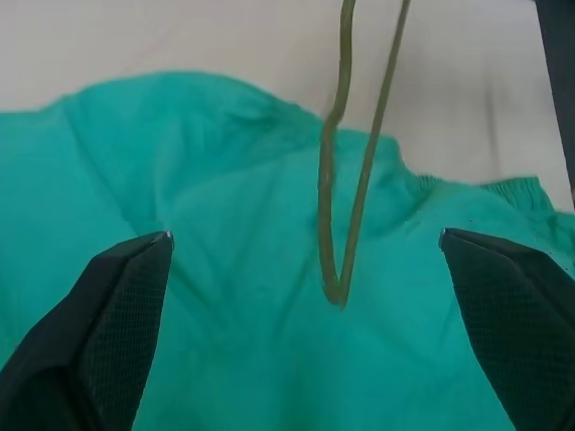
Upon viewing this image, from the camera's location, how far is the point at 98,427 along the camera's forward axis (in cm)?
6.3

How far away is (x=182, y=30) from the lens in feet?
1.27

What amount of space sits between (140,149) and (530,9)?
1.840 ft

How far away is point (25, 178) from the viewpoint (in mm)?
217

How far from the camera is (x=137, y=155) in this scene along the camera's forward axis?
0.25m

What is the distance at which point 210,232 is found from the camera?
0.20m

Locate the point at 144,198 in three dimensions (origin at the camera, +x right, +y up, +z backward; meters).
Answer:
(-0.081, 0.009, -0.222)

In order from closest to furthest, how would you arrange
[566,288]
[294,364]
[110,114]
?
[566,288], [294,364], [110,114]

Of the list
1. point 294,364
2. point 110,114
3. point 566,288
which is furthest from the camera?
point 110,114

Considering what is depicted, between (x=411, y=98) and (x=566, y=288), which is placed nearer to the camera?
(x=566, y=288)

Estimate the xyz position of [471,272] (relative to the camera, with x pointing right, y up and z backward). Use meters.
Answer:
(0.042, -0.013, -0.092)

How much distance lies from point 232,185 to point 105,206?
0.07 m

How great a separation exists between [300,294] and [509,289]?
0.11 meters

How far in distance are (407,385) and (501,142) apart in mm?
253

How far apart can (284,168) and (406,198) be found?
0.07 metres

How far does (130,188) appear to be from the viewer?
227 millimetres

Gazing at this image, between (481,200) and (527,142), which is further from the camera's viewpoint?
(527,142)

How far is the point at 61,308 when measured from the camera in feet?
0.21

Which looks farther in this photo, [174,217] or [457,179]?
[457,179]

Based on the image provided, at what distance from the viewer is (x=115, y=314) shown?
0.225 feet

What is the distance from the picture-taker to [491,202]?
0.693 ft

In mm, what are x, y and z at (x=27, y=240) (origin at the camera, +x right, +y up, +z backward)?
(-130, -12, -194)

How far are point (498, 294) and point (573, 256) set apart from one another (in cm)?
22.2
